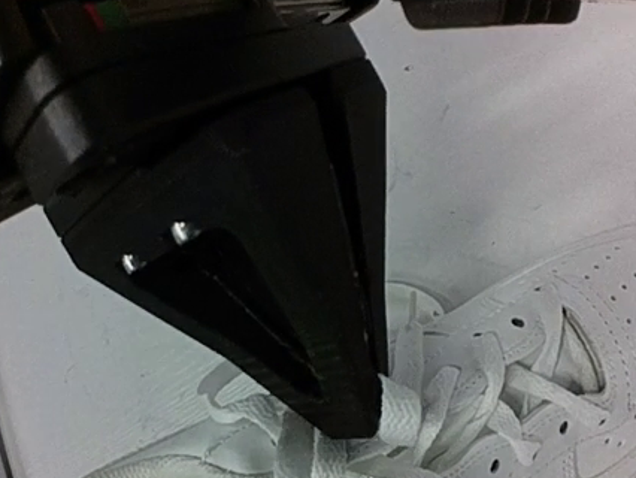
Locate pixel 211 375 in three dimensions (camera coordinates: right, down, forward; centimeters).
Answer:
(-5.1, 6.4, 23.5)

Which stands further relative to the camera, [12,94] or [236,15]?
[236,15]

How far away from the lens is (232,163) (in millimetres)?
72

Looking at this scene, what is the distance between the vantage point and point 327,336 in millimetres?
95

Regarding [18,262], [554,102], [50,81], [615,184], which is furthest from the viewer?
[18,262]

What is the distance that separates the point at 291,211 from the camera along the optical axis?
0.08 meters

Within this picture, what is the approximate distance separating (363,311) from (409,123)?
0.617 feet

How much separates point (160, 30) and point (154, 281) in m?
0.06

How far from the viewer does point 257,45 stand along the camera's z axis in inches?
3.03

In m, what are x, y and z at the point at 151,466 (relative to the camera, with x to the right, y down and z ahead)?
(-0.047, 0.064, 0.131)

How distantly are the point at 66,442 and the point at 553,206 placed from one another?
28.9 centimetres

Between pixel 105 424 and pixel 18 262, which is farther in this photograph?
pixel 18 262

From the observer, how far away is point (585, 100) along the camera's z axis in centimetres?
24.5

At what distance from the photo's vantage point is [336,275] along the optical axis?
9.2cm

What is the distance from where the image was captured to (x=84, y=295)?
287mm

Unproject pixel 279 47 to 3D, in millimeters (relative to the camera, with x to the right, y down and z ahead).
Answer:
(-6, -32, 81)

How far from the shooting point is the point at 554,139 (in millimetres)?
242

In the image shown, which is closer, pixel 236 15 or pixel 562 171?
pixel 236 15

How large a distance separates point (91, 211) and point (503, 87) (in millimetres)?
234

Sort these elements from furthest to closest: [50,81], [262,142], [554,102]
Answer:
[554,102], [262,142], [50,81]

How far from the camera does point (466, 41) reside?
0.28 metres

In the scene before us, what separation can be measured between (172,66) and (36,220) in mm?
316
